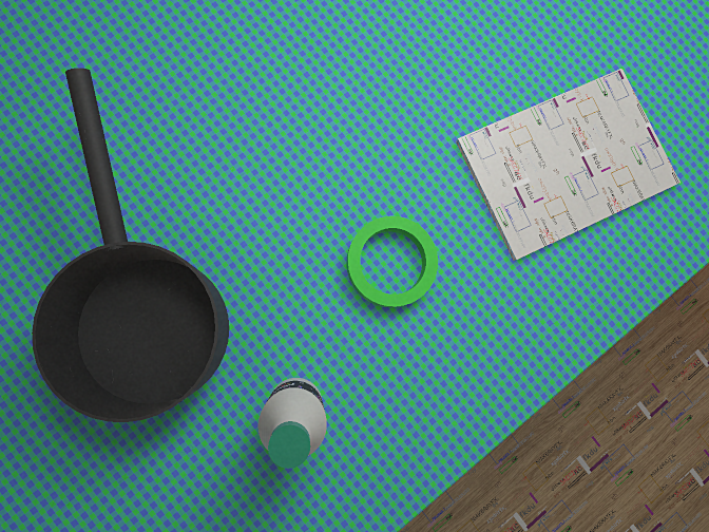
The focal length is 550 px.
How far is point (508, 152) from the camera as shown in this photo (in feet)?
2.19

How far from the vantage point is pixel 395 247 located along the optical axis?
654 millimetres

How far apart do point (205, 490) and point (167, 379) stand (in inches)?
5.01

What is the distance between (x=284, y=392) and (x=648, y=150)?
0.54 meters

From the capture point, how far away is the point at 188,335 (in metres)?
0.62

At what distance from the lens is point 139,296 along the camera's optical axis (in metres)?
0.62

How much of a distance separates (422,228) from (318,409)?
25.3cm

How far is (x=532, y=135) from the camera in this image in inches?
26.56

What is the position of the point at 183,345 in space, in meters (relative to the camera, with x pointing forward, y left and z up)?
(0.616, 0.190, -0.089)

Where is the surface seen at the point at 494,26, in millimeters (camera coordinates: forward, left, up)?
(699, -178, 303)

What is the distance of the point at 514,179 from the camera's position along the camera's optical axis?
0.67 metres

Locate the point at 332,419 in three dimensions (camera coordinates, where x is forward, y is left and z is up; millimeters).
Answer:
(625, 24, -173)

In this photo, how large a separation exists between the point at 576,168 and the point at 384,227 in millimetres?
254

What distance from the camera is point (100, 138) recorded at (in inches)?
20.92

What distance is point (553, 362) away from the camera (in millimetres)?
654

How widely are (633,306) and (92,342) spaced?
2.073 feet

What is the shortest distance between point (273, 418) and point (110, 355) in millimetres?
255

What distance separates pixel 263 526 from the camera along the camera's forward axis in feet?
1.98
